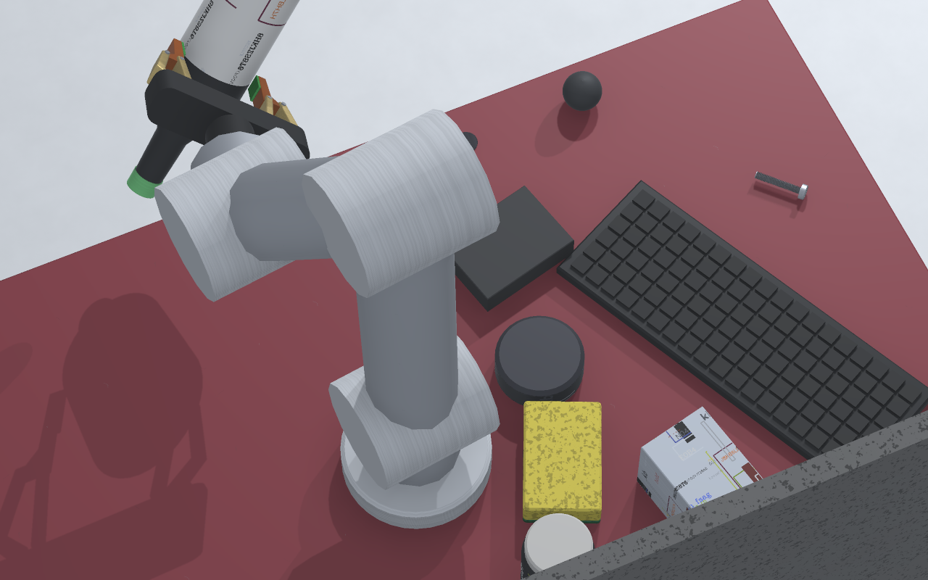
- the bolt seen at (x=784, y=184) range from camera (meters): 2.61
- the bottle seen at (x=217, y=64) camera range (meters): 2.42
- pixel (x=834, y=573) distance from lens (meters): 2.13
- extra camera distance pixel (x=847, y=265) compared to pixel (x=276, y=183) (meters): 0.45
